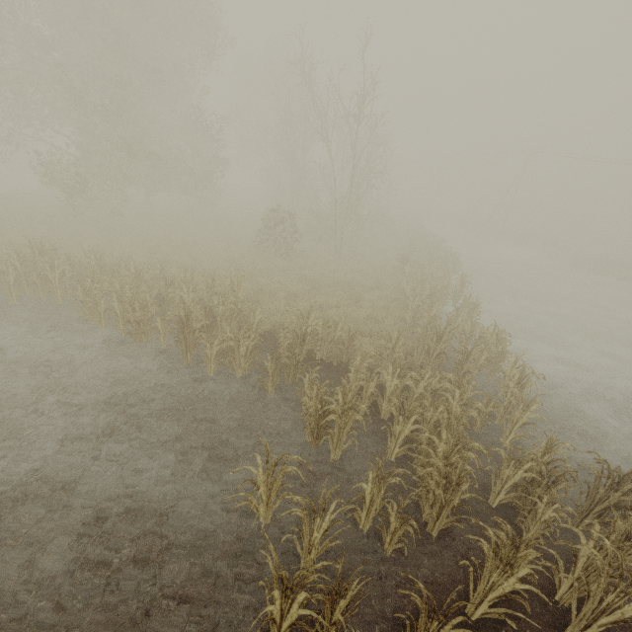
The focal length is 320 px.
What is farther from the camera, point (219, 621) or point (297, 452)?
point (297, 452)

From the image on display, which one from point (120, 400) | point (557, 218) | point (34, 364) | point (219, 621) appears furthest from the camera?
point (557, 218)

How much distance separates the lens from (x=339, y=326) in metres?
9.98

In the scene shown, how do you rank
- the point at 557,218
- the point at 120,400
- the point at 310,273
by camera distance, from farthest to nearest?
1. the point at 557,218
2. the point at 310,273
3. the point at 120,400

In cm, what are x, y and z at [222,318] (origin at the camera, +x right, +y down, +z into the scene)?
(-287, 8, 973)

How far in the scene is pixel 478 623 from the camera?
15.4 feet

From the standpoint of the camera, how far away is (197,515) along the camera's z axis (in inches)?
216

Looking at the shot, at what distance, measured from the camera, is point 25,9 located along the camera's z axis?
16062 millimetres

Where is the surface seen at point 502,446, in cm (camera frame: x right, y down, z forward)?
(479, 337, 813)

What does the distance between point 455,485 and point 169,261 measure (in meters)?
15.5

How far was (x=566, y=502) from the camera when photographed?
6898 mm

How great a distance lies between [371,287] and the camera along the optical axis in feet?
59.3

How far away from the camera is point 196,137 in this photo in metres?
24.5

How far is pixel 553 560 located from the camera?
570cm

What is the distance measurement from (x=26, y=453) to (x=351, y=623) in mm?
6479

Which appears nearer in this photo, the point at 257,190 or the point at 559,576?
the point at 559,576

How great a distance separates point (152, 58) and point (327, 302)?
20.9m

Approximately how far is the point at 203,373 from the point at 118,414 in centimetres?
226

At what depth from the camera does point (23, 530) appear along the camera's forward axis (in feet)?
16.1

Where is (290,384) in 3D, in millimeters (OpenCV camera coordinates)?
(-724, 1973, 9086)

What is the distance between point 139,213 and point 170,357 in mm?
18507

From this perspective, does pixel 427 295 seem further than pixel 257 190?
No
